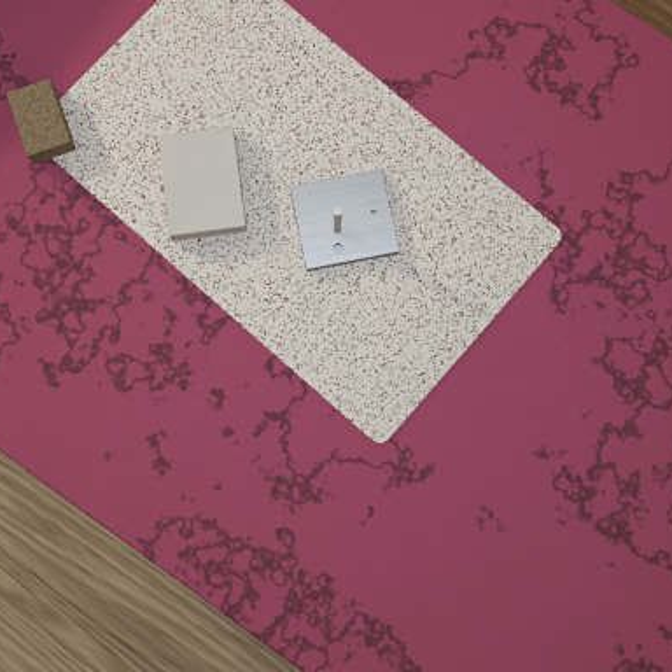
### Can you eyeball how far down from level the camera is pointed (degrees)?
80

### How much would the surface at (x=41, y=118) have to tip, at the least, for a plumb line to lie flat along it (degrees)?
90

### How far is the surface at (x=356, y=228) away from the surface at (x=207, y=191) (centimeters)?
14.8

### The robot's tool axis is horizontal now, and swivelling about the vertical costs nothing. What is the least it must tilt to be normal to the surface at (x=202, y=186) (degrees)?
90

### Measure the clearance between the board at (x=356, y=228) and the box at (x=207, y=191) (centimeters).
4.7

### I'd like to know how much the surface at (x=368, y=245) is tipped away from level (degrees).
1

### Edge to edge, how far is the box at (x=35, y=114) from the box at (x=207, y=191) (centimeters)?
8.3

